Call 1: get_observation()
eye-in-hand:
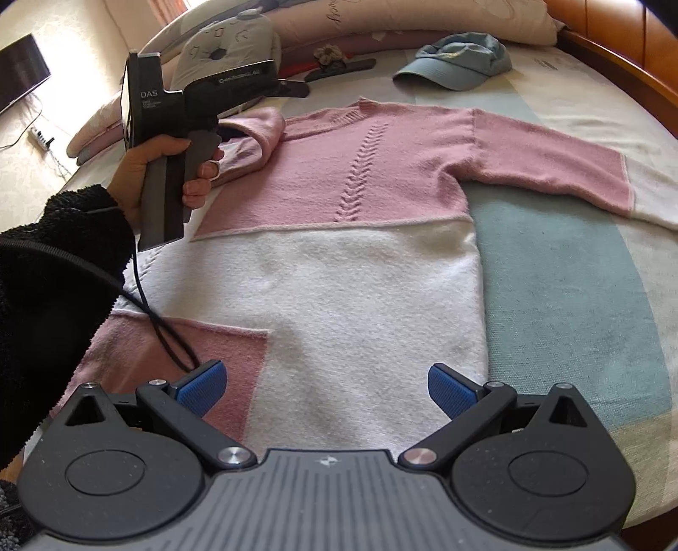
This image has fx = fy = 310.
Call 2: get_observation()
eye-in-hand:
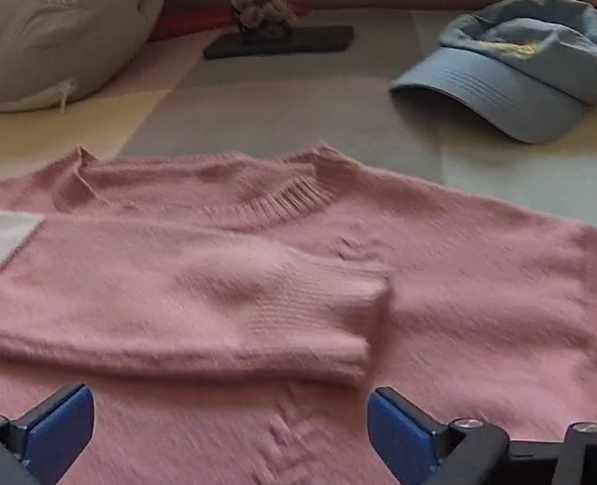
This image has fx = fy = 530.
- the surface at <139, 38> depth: 21.3in
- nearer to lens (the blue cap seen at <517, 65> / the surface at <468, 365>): the surface at <468, 365>
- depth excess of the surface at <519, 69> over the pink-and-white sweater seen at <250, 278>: 5.5in
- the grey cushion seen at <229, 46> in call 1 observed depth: 22.3in
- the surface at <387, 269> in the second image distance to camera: 10.2in
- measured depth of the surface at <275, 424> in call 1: 7.1in
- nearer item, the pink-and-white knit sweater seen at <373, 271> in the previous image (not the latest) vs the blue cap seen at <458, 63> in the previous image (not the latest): the pink-and-white knit sweater
